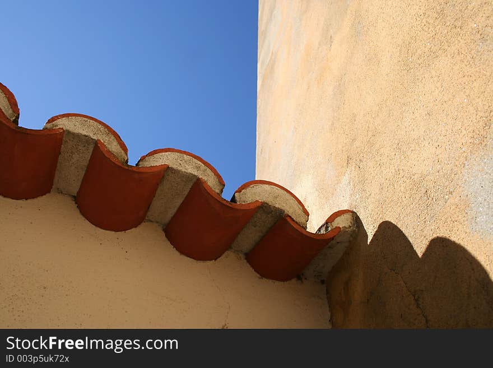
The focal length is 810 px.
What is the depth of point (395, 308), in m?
1.50
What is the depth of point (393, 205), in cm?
155.3
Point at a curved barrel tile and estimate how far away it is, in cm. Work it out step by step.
Location: (207, 223)
Edge pixels: (169, 241), (259, 201)
Apparent size = sqrt((259 - 169)^2 + (241 - 201)^2) = 98 px
Physical size: about 20.0 cm
Distance from the camera = focal length * physical size / apparent size = 810 * 20.0 / 98 = 165.3 cm
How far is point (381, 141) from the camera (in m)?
1.63
